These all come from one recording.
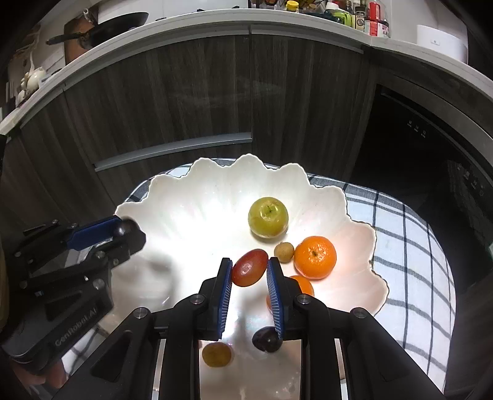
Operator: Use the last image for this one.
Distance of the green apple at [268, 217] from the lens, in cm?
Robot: 20.6 centimeters
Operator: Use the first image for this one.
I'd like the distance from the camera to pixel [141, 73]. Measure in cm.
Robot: 34.3 centimeters
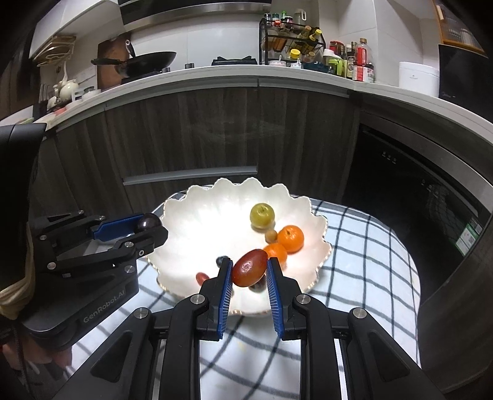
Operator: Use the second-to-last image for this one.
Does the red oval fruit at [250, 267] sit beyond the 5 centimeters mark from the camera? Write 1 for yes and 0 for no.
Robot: 1
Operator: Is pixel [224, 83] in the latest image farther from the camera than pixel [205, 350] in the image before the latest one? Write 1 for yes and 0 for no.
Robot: 1
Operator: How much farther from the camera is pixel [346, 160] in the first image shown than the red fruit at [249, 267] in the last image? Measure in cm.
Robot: 56.2 centimeters
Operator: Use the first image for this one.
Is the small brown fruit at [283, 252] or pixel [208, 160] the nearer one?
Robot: the small brown fruit at [283, 252]
